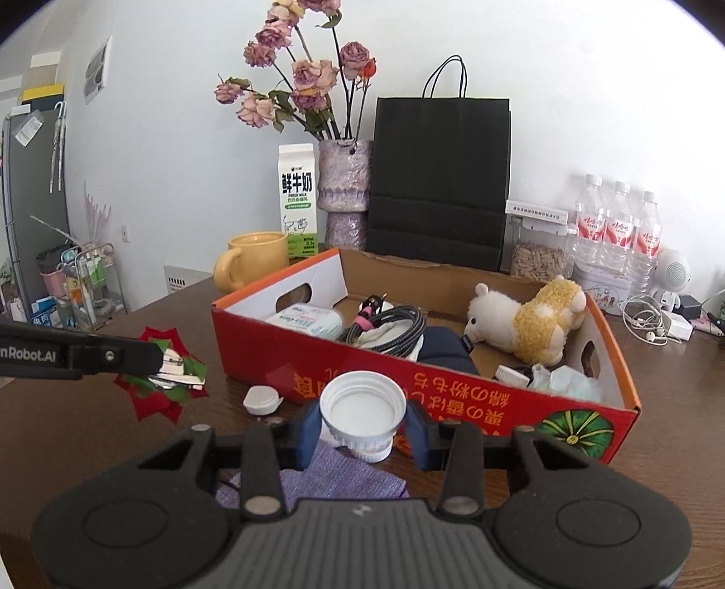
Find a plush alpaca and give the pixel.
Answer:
(530, 322)

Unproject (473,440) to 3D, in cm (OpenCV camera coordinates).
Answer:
(3.0, 3.1, 8.5)

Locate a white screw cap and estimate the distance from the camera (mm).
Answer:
(363, 408), 146 mm

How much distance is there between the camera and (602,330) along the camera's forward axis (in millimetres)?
247

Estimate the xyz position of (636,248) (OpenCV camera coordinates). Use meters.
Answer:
(0.502, -0.144, 0.457)

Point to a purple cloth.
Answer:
(335,476)

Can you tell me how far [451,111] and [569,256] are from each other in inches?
12.48

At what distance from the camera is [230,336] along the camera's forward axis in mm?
265

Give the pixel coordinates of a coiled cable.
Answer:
(390, 331)

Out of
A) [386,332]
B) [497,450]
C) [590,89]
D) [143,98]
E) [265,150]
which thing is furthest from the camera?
[143,98]

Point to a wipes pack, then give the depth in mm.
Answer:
(308, 320), 303 mm

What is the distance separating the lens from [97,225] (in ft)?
4.70

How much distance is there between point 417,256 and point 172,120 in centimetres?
102.7

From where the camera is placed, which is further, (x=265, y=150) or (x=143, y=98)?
(x=143, y=98)

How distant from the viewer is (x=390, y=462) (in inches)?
8.37

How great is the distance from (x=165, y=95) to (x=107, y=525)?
1.40 meters

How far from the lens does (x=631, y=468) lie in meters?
0.18

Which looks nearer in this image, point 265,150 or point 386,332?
point 386,332

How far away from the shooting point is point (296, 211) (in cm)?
62.2

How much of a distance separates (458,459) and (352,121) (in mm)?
739

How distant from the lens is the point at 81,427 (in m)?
0.21

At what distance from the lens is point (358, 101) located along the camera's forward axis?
616 mm
